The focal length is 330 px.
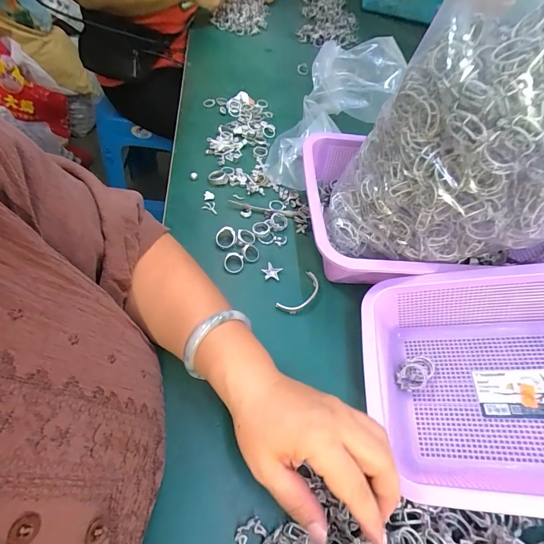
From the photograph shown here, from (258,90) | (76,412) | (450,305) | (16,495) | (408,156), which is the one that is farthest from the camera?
(258,90)

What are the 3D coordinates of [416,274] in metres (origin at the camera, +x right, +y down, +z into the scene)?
(0.146, 0.003, 0.336)

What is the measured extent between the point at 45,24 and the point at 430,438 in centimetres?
169.5

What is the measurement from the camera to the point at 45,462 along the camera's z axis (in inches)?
6.83

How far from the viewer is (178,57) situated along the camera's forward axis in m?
0.774

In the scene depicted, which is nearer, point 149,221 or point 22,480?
point 22,480

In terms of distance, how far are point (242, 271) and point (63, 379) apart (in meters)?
0.234

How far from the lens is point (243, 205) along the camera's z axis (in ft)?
1.482

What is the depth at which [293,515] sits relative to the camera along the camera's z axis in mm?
216

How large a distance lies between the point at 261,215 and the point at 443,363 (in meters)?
0.277

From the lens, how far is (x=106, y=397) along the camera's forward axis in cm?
21.1

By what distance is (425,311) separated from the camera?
14.03 inches

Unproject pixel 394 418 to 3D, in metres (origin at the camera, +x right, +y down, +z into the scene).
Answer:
(0.118, 0.142, 0.322)

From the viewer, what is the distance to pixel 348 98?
555mm

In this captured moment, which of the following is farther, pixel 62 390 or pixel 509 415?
pixel 509 415

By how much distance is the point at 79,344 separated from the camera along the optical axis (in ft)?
0.664

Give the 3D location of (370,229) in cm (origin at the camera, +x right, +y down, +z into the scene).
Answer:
(10.7, -4.6, 36.0)

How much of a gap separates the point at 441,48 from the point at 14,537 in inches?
15.48

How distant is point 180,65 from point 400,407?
811 millimetres

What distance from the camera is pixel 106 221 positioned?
0.264 metres

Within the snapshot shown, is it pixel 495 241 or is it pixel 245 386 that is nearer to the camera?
pixel 245 386

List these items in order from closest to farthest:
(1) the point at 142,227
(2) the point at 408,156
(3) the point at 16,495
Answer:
(3) the point at 16,495 < (2) the point at 408,156 < (1) the point at 142,227

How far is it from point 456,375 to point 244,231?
285mm
